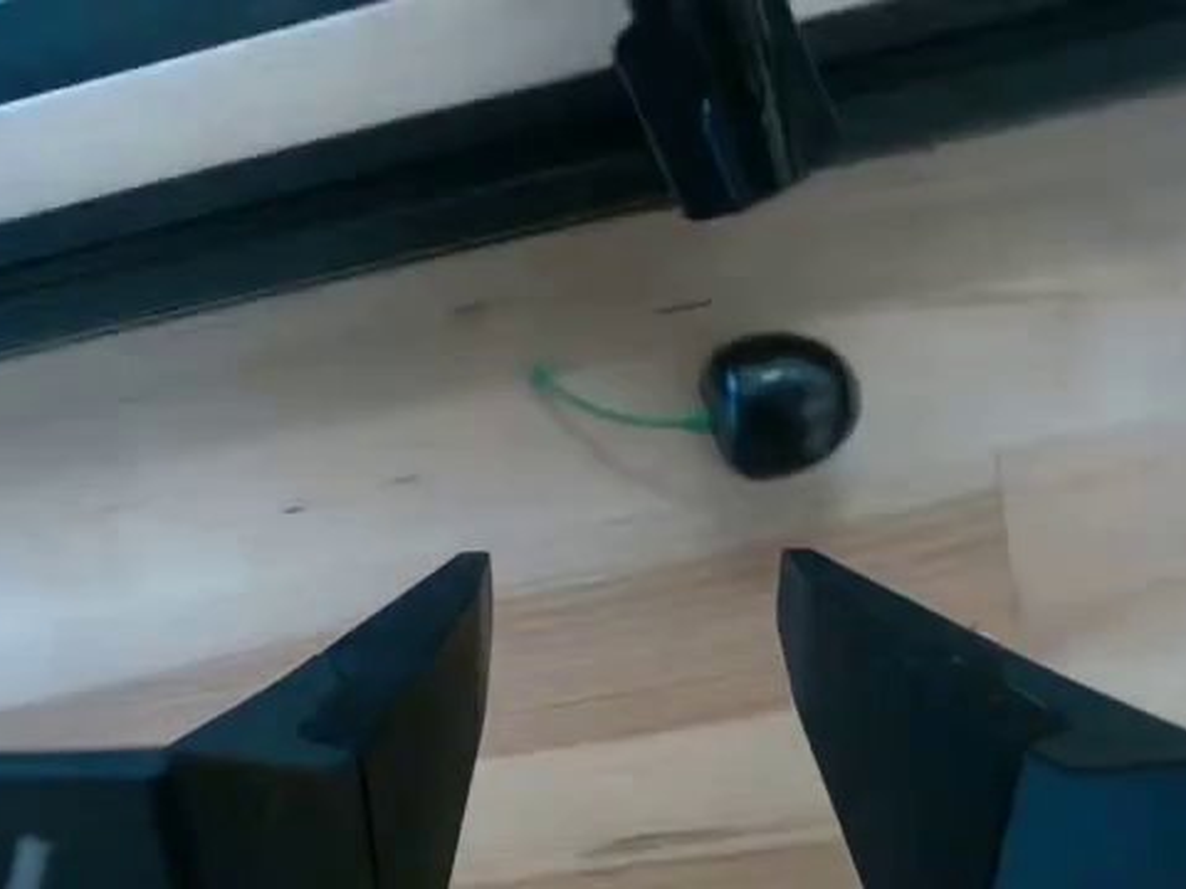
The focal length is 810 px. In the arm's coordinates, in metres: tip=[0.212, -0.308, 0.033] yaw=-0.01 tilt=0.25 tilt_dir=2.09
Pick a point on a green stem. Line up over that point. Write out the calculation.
Green stem: pixel (668, 421)
Spot straight below the gripper: (655, 515)
Error right in the picture ≈ 0.002 m
Error up in the picture ≈ 0.018 m
Picture right, in the arm's axes = (cos(yaw), sin(yaw)) = (cos(-0.01), sin(-0.01)) = (1.000, -0.010)
Picture up, in the arm's axes = (-sin(yaw), cos(yaw)) = (0.010, 1.000)
Move = error right × picture right + error up × picture up = 0.002 × (1.000, -0.010) + 0.018 × (0.010, 1.000) = (0.002, 0.018) m
New position = tip + move = (0.212, -0.308) + (0.002, 0.018) = (0.214, -0.290) m
Length of the move = √(0.002² + 0.018²) = 0.018 m
Already lined up (within 0.02 m)? 0.018 < 0.02, so yes
